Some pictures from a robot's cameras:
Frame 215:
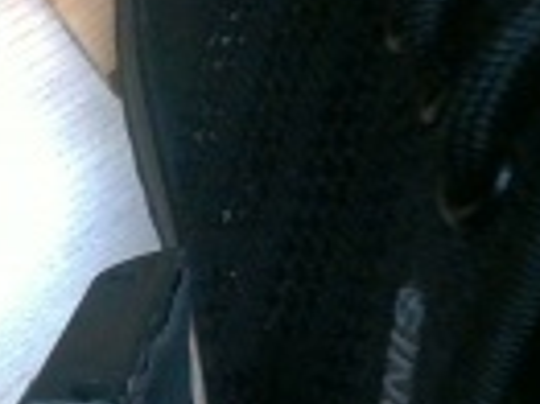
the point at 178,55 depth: 0.17 meters
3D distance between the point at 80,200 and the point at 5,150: 0.02 meters
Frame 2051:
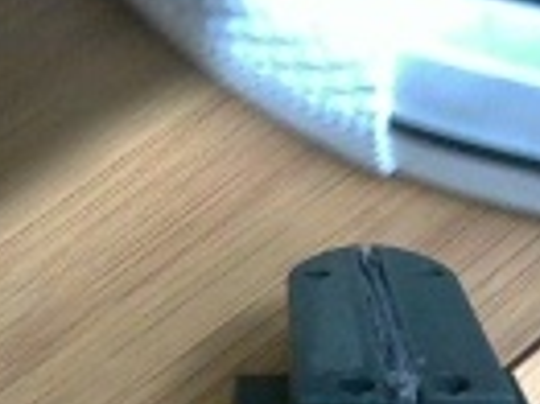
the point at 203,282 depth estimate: 0.12 meters
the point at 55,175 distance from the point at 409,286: 0.07 meters
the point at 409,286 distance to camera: 0.09 meters
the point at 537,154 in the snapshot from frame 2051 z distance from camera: 0.12 meters
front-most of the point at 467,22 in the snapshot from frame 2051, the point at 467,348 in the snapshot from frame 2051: the point at 467,348 in the snapshot from frame 2051
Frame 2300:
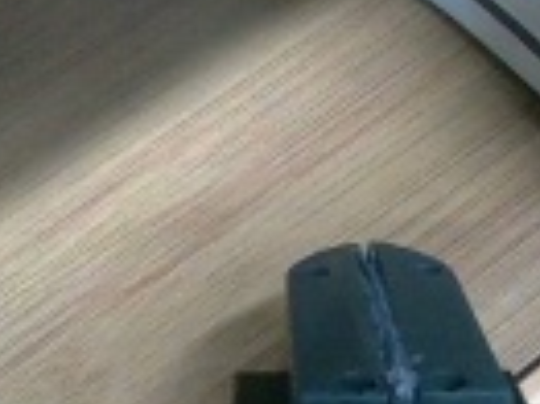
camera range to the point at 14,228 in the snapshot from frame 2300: 0.13 meters
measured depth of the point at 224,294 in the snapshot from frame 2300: 0.12 meters
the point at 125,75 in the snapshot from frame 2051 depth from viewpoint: 0.15 meters
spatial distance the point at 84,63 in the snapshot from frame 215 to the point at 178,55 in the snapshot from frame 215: 0.05 meters
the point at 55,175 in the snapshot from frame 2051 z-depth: 0.14 meters
